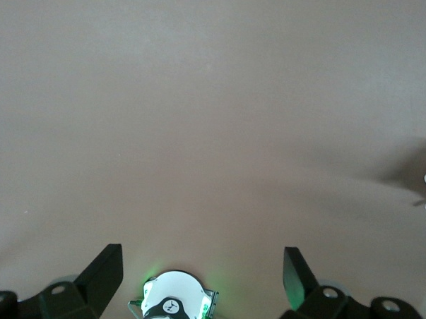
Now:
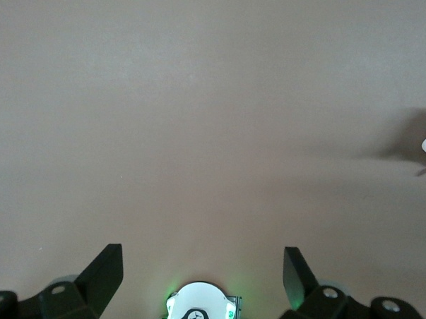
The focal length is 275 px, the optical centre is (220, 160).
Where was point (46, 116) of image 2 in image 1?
[52, 80]
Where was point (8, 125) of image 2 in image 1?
[10, 82]
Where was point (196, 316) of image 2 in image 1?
[172, 305]
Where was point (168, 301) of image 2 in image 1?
[146, 284]
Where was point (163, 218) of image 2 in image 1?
[154, 203]
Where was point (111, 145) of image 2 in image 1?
[114, 120]
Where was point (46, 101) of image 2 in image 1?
[54, 64]
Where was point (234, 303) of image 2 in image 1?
[210, 297]
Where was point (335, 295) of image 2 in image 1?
on the gripper
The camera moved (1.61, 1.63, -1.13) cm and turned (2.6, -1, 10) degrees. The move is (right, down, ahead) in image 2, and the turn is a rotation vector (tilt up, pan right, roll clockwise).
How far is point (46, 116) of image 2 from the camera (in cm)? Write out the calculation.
Match in image 1: (52, 80)
Lens distortion: small
Corrected for the turn = (52, 80) rotated by (-2.6, 1, -10) degrees = (50, 123)
Shift in y = 123 - 116 = 7 px, too small to triangulate
Depth by eye ≈ 64.3 cm
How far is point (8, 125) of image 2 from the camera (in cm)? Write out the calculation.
Match in image 1: (10, 82)
Lens distortion: small
Corrected for the turn = (10, 82) rotated by (-2.6, 1, -10) degrees = (10, 132)
Shift in y = 132 - 125 = 7 px, too small to triangulate
Depth by eye ≈ 65.6 cm
